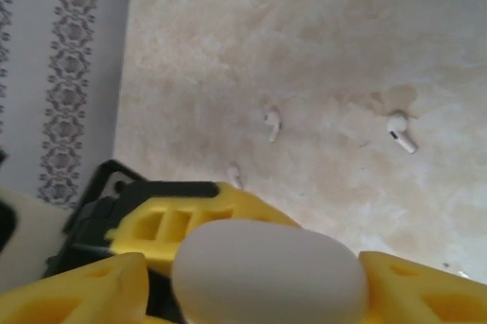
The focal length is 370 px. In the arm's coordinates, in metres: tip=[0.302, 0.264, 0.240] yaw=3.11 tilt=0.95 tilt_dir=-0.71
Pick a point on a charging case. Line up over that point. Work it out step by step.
Charging case: at (268, 282)
Spot straight below the gripper: (251, 270)
Gap right in the picture: about 0.018 m
Gap up in the picture: about 0.004 m
Picture right, in the arm's axes = (cos(yaw), sin(yaw)) = (cos(3.11), sin(3.11)) = (-1.000, 0.032)
Picture up, in the arm's axes = (-sin(yaw), cos(yaw)) = (-0.032, -1.000)
Move = gap right * picture right + gap up * picture up = 0.018 * (-1.000, 0.032) + 0.004 * (-0.032, -1.000) = (-0.018, -0.003) m
New position = tip + move = (0.302, 0.264) + (-0.018, -0.003) = (0.284, 0.261) m
Length of the move = sqrt((-0.018)^2 + (-0.003)^2) = 0.018 m
Already lined up (within 0.02 m)? 0.018 < 0.02, so yes
